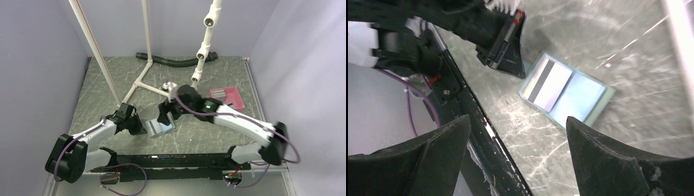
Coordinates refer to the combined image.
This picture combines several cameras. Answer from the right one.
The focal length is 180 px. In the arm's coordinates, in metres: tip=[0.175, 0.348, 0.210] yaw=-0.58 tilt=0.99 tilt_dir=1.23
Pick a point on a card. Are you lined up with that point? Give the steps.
Card: at (548, 84)
Spot straight below the gripper: (556, 114)
Error right in the picture ≈ -0.015 m
Error up in the picture ≈ 0.057 m
Picture right, in the arm's axes = (cos(yaw), sin(yaw)) = (cos(-0.58), sin(-0.58)) = (0.836, -0.548)
Picture up, in the arm's axes = (-sin(yaw), cos(yaw)) = (0.548, 0.836)
Move = error right * picture right + error up * picture up = -0.015 * (0.836, -0.548) + 0.057 * (0.548, 0.836) = (0.019, 0.056) m
Target = tip + move = (0.175, 0.348) + (0.019, 0.056) = (0.194, 0.404) m
Length of the move = sqrt(0.019^2 + 0.056^2) = 0.059 m
Lined up (within 0.02 m)? 0.059 >= 0.02, so no
